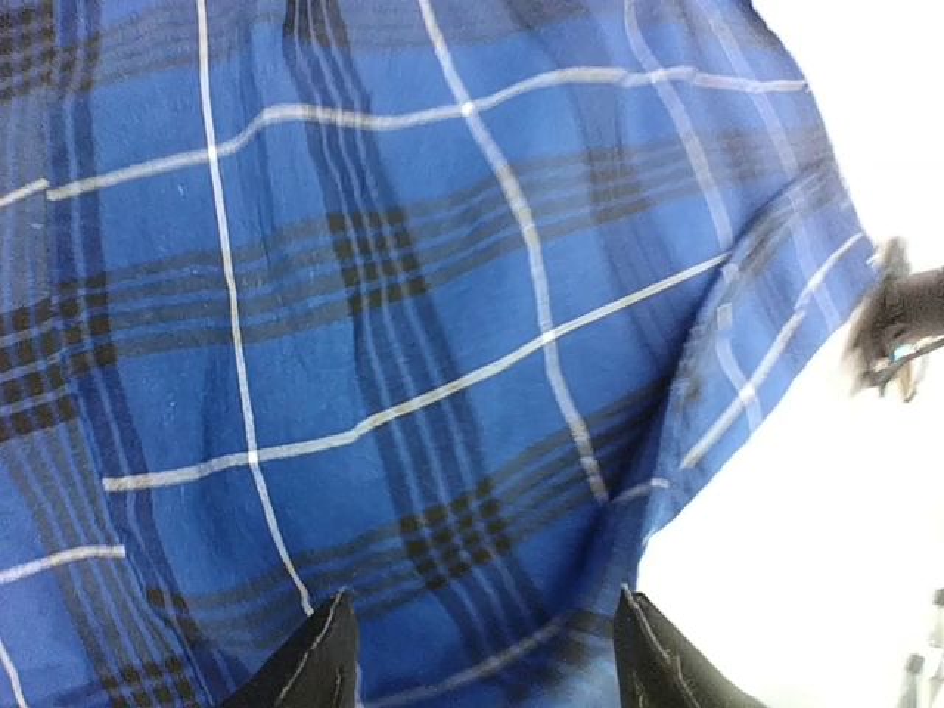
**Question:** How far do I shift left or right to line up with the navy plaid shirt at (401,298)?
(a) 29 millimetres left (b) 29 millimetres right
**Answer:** a

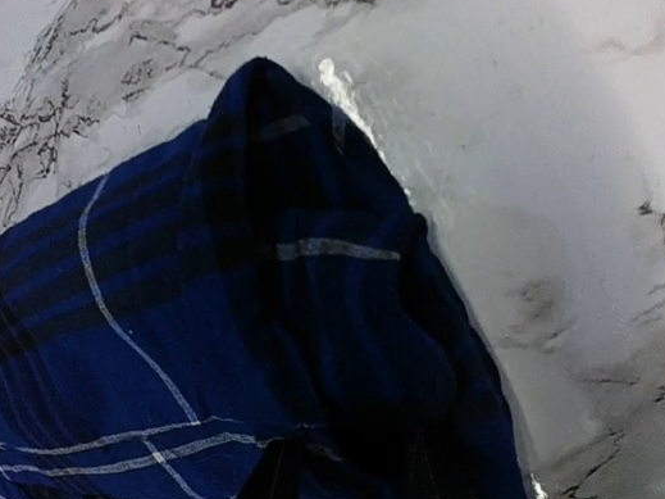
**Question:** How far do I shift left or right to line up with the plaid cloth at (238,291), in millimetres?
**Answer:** 20 millimetres left

